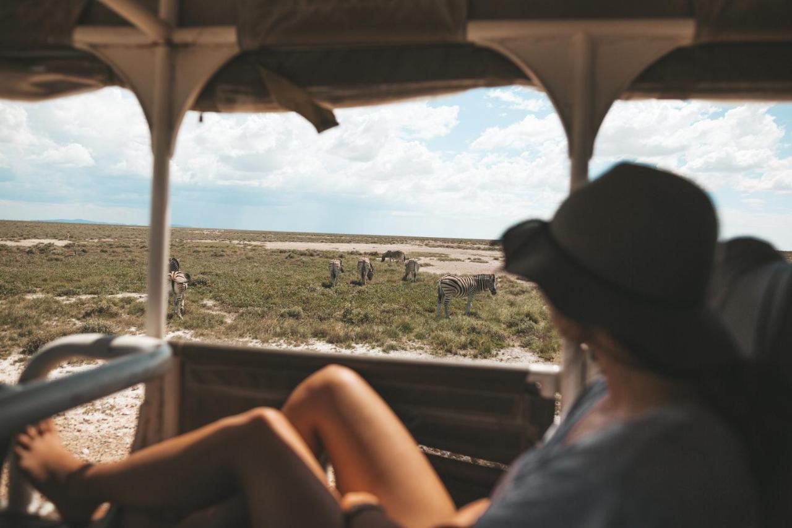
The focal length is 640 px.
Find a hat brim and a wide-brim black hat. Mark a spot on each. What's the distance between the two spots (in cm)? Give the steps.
Hat brim: pixel (618, 305), depth ≈ 72.4 cm
Wide-brim black hat: pixel (632, 265), depth ≈ 71.8 cm
Gap in the image plane ≈ 4.8 cm
Depth gap = 72.4 - 71.8 = 0.6 cm
Straight-line distance = √(gap in the image plane² + depth gap²) = √(4.8² + 0.6²) = 4.8 cm
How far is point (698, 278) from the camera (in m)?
0.715
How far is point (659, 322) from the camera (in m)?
0.711
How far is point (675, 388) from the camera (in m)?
0.734
